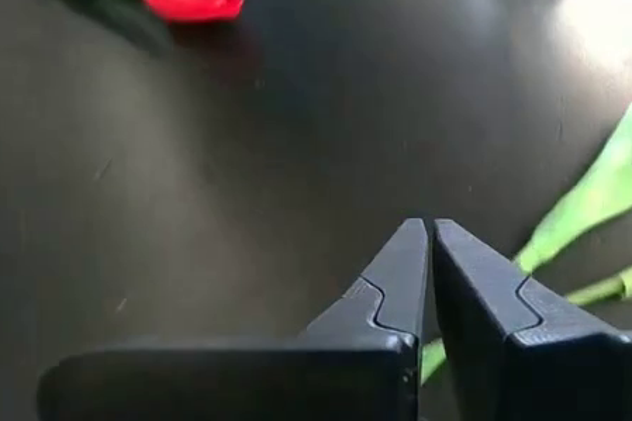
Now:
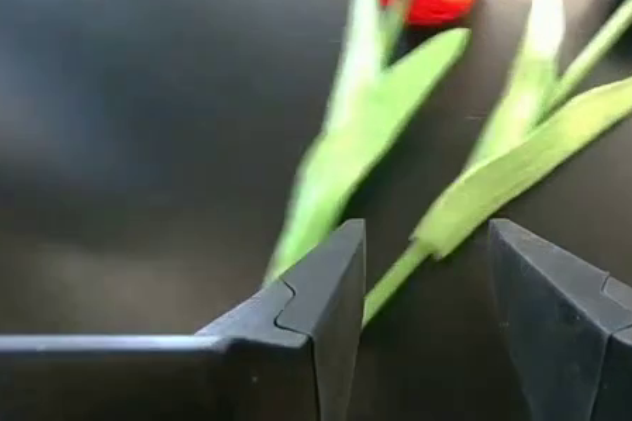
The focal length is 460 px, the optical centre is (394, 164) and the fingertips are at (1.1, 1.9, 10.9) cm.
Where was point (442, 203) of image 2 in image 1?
out of view
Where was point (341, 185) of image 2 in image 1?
[587, 220]
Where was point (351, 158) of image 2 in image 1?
[599, 208]
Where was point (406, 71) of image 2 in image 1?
out of view
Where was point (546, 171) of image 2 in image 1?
out of view
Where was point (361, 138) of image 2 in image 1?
[609, 199]
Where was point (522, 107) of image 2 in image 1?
out of view
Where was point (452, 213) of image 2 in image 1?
out of view
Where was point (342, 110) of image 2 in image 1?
[600, 175]
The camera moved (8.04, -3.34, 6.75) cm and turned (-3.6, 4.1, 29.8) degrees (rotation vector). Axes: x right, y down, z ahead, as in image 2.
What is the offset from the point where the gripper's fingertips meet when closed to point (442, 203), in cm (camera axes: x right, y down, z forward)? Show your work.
In image 1: out of view, so can't triangulate
Estimated depth ~ 12.5 cm
Right of the camera = (x - centre x) * depth / focal length = (442 - 394) * 12.5 / 460 = 1.3 cm
Down from the camera = (y - centre y) * depth / focal length = (203 - 164) * 12.5 / 460 = 1.1 cm
Offset = (right, down, depth) - fingertips = (1.3, 1.1, 12.5) - (1.1, 1.9, 10.9) = (0.2, -0.8, 1.6) cm
Would the fingertips close on that exact spot? no
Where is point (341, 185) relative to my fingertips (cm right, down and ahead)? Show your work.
In image 1: (587, 220)
Lens distortion: small
Without the rotation = (587, 220) rotated by (3.6, -4.1, -29.8) degrees = (546, 99)
Disparity in x = 546 - 341 = 205 px
Pixels from centre = 546 - 394 = 152 px
Depth = (focal length * move right - pixels from centre * move ahead) / disparity = (460 * 8.04 - 152 * 6.75) / 205 = (3698.4 - 1026) / 205 = 2672.4 / 205 = 13.0 cm
Right of the camera = (x - centre x) * depth / focal length = (341 - 394) * 13.0 / 460 = -1.5 cm
Down from the camera = (y - centre y) * depth / focal length = (185 - 164) * 13.0 / 460 = 0.6 cm
Offset = (right, down, depth) - fingertips = (-1.5, 0.6, 13.0) - (1.1, 1.9, 10.9) = (-2.6, -1.3, 2.1) cm
Would the fingertips close on that exact spot? no
